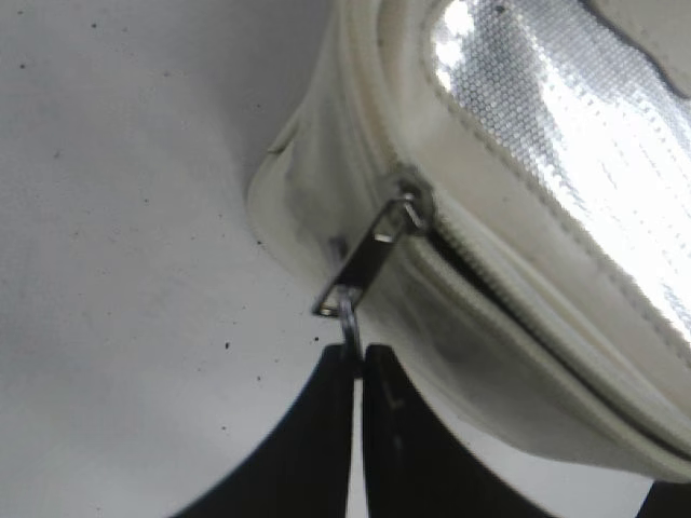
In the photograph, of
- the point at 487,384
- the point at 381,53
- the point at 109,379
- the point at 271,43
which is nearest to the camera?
the point at 381,53

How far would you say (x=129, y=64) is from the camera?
0.680 ft

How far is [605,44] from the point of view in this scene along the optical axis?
10.5cm

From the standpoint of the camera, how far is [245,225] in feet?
0.71

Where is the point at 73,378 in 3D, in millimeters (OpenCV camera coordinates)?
(-97, 49, 192)

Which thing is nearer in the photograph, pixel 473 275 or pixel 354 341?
pixel 473 275

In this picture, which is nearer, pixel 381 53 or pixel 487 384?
pixel 381 53

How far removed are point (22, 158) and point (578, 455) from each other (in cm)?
20.0

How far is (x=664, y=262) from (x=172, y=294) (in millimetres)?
164

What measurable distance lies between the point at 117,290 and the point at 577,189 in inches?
6.47

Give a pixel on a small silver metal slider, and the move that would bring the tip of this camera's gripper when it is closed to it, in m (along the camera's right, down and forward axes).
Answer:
(371,259), offset (0.002, -0.032, -0.018)

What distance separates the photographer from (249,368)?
21.1 centimetres

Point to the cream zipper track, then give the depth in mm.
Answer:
(509,291), 90 mm

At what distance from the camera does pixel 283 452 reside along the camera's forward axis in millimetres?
76

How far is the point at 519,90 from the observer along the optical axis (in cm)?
9.8

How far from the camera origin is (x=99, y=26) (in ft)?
0.67

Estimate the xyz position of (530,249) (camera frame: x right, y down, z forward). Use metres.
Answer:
(0.033, 0.002, 0.095)

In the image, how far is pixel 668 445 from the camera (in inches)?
4.05

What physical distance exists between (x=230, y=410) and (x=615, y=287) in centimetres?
15.4
